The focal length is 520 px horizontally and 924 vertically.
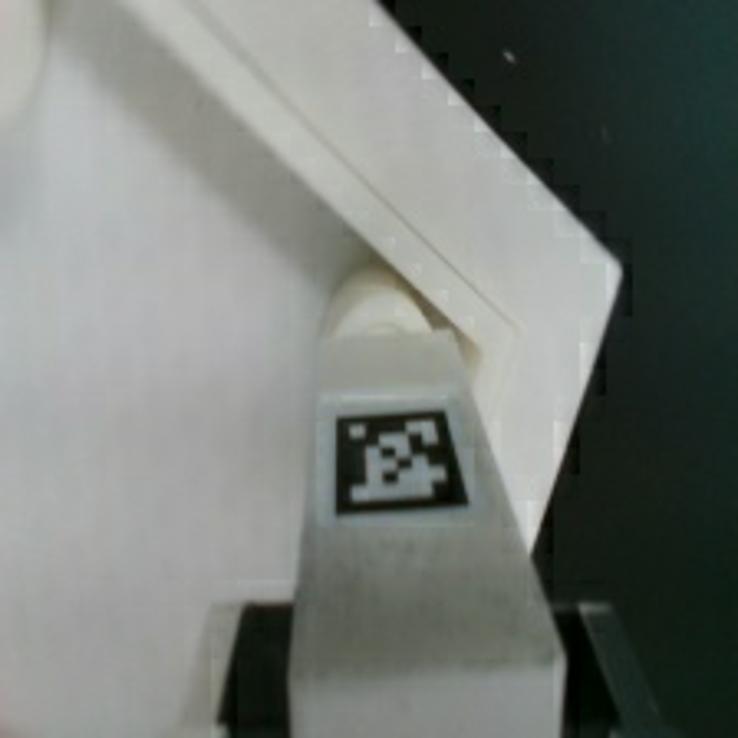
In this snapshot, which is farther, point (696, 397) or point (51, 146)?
point (696, 397)

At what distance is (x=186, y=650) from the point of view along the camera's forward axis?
0.161 metres

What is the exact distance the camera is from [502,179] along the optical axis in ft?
0.411

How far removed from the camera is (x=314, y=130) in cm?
11.9

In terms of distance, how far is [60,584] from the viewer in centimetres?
15.4

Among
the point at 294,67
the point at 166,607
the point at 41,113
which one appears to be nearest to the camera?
the point at 294,67

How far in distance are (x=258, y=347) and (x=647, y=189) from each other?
12.1cm

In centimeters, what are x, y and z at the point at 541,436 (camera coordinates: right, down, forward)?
(4.3, 1.1, 13.5)

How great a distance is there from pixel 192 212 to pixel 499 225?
83mm

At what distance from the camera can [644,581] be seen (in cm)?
17.6

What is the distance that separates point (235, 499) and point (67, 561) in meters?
0.050

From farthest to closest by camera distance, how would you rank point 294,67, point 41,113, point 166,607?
1. point 166,607
2. point 41,113
3. point 294,67

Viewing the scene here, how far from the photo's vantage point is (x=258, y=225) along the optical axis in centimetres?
14.7

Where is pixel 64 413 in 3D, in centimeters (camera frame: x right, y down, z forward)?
(-8.8, 0.8, 14.8)

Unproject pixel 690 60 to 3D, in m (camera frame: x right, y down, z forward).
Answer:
(0.095, -0.051, 0.156)

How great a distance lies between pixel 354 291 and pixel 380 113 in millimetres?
29

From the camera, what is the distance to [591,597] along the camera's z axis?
0.574 ft

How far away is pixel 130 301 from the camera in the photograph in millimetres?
146

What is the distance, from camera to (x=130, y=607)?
0.517ft

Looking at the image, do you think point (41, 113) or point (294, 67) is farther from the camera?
point (41, 113)

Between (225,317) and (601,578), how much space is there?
130mm

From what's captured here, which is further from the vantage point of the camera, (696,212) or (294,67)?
(696,212)

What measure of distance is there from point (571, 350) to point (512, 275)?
2.0 centimetres
